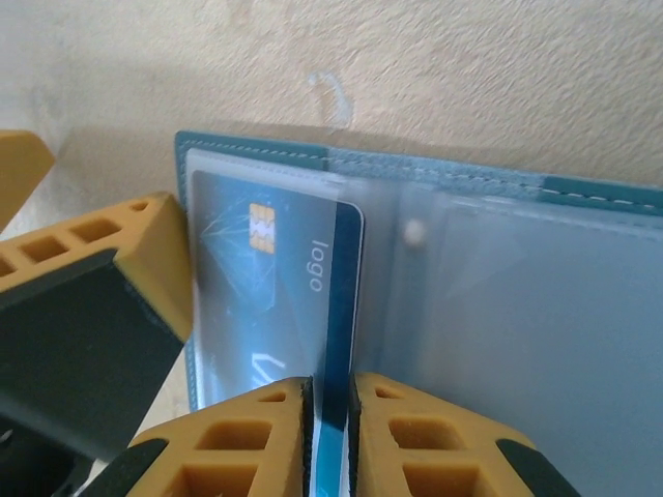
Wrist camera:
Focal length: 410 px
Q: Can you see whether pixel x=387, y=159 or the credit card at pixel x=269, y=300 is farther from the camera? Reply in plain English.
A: The more distant is the credit card at pixel x=269, y=300.
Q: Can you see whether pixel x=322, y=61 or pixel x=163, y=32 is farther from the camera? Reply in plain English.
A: The more distant is pixel x=163, y=32.
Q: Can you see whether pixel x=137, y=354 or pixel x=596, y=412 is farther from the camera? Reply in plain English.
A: The more distant is pixel x=137, y=354.
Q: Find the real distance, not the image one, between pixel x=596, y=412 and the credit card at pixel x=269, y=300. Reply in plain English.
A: Close to 7.4 cm.
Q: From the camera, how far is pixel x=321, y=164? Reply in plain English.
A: I'd say 9.3 cm.
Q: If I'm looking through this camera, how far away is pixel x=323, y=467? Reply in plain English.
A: 10.4 cm or so.
